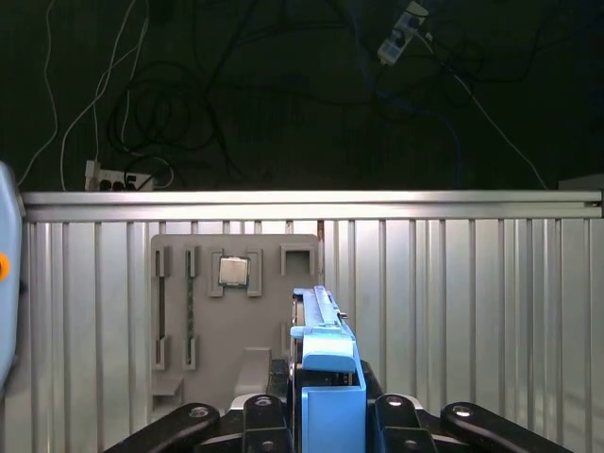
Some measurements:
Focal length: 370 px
the ribbed metal table @ (472, 302) depth: 48 cm
sensor-to-grey fixture plate @ (237, 312) distance: 46 cm
the chip @ (233, 270) depth (from camera): 45 cm
pixel (565, 83) depth value: 136 cm
pixel (35, 109) distance from viewpoint: 126 cm
pixel (360, 46) distance from lens: 131 cm
